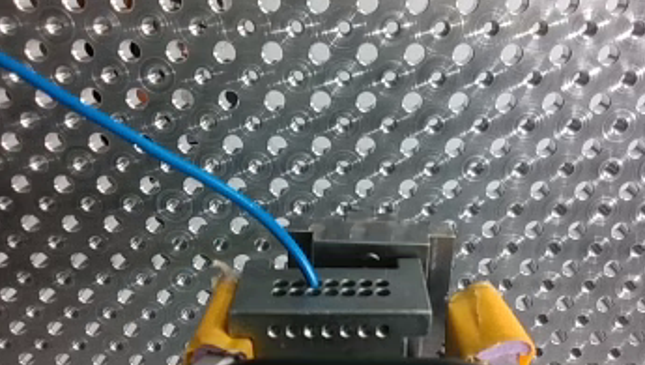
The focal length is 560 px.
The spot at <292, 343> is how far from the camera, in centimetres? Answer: about 12.8 centimetres
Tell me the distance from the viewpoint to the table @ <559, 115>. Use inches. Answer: about 9.6 inches
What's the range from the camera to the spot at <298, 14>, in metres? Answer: about 0.237 metres
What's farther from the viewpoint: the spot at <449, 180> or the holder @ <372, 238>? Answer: the spot at <449, 180>
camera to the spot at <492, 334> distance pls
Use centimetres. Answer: about 11.6 centimetres
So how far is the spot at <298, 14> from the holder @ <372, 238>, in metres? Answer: about 0.125 metres
